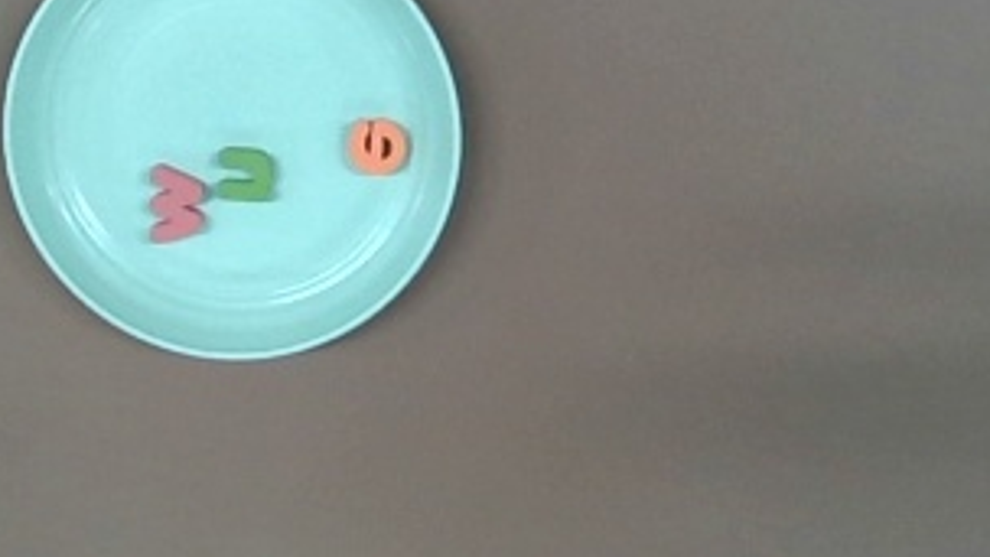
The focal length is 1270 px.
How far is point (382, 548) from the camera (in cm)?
60.7
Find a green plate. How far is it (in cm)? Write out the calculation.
Pixel: (229, 11)
Opposite edges: (4, 135), (460, 135)
Apparent span = 460 − 4 = 456 px
Actual span ≈ 19.9 cm
Distance from the camera = focal length × actual span ÷ apparent span = 1270 × 19.9 ÷ 456 = 55.4 cm
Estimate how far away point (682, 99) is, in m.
0.561
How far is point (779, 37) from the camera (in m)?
0.554
